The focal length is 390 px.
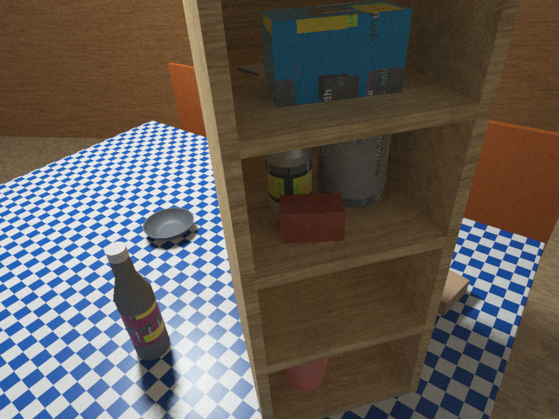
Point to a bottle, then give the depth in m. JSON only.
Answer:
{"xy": [137, 305], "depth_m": 0.604}

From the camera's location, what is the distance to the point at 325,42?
33.3 centimetres

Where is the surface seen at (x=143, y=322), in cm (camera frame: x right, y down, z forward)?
(-21.8, 18.1, 62.6)

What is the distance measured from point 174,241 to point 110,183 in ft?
1.291

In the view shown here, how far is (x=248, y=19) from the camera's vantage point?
0.524 meters

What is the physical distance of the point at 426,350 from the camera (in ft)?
1.795

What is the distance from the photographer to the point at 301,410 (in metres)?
0.579

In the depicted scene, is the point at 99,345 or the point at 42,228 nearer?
the point at 99,345

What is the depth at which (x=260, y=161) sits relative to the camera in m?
0.589

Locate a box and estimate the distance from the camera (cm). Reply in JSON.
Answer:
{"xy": [335, 51], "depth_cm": 33.9}

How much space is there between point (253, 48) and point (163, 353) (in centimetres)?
52.5

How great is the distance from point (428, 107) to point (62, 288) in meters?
0.815

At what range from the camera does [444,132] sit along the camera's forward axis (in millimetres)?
394

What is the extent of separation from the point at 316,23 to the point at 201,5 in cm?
11.4

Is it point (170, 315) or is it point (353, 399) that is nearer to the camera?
point (353, 399)

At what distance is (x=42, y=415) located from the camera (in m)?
0.609

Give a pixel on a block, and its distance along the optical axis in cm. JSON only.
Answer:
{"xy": [311, 218], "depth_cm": 41.0}

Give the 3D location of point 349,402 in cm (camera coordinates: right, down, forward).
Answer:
(10.4, 28.9, 58.4)

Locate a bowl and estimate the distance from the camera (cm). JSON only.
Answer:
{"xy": [168, 223], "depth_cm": 99.7}

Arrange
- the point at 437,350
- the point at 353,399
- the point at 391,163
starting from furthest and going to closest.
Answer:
the point at 437,350 → the point at 353,399 → the point at 391,163

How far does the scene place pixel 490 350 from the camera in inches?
25.94
